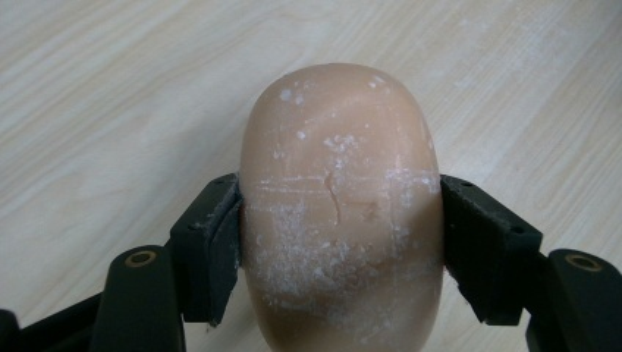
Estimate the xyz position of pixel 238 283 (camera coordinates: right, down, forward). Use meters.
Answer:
(-0.035, 0.051, 0.151)

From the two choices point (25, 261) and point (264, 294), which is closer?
point (264, 294)

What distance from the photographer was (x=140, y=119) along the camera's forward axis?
0.509 ft

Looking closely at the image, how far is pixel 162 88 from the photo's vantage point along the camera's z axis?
0.159 meters

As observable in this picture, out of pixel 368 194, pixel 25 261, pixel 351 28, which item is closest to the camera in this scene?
pixel 368 194

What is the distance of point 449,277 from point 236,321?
0.113m

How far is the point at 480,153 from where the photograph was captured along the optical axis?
0.186 m

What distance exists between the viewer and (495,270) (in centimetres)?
7.1

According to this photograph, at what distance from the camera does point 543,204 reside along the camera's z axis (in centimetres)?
18.9

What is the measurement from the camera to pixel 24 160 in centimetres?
14.4

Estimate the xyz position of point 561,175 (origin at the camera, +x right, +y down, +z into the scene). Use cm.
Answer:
(15.3, -0.1, 19.3)

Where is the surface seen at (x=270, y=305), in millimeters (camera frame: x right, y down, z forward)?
(-10, 33, 81)

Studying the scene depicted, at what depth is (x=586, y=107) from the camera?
20.4 cm

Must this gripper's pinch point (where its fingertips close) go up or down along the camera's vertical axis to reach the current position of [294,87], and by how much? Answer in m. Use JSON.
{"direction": "up", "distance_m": 0.031}

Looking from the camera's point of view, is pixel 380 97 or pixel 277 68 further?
pixel 277 68

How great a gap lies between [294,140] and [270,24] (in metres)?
0.123

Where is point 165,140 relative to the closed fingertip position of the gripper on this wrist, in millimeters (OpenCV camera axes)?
(-82, -25, 43)

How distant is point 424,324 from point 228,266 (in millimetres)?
54

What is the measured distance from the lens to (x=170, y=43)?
0.163 metres

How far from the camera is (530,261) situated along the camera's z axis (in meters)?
0.068

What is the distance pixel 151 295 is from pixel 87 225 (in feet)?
0.378

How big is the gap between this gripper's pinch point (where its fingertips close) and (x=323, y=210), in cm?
3.6

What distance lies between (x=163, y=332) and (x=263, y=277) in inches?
1.32

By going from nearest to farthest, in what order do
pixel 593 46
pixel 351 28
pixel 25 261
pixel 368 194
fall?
1. pixel 368 194
2. pixel 25 261
3. pixel 351 28
4. pixel 593 46

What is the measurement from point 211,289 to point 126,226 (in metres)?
0.101

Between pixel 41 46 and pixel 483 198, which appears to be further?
pixel 41 46

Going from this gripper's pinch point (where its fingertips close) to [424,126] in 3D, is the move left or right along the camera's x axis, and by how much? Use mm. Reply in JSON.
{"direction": "right", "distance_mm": 22}
